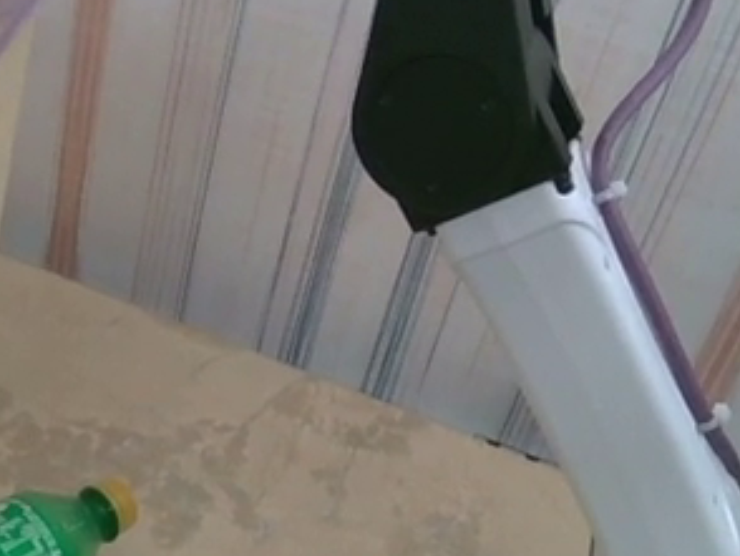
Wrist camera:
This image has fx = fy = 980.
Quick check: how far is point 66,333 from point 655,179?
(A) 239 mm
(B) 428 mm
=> (B) 428 mm
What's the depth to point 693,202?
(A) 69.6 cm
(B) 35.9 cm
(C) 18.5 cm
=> (A) 69.6 cm
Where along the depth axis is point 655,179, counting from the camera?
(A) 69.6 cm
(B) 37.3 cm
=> (A) 69.6 cm
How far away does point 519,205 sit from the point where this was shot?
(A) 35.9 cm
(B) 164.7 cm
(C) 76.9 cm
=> (A) 35.9 cm
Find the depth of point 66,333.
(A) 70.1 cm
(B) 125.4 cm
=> (A) 70.1 cm
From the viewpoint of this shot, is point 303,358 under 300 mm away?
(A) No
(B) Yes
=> (A) No
